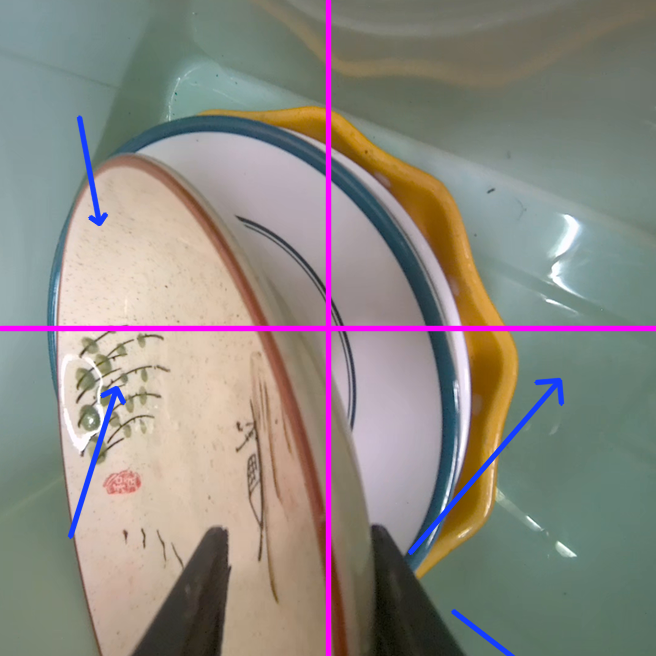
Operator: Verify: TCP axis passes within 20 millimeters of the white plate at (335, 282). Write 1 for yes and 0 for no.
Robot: 0
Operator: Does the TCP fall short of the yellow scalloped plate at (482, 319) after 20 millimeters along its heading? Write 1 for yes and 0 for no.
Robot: 1
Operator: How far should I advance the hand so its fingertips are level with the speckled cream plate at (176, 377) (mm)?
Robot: roughly 70 millimeters
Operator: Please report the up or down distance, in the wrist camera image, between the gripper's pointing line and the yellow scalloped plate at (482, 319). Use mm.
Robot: up 29 millimeters
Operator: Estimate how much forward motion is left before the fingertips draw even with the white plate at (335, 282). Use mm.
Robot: roughly 47 millimeters
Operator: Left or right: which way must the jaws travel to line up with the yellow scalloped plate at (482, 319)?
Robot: right
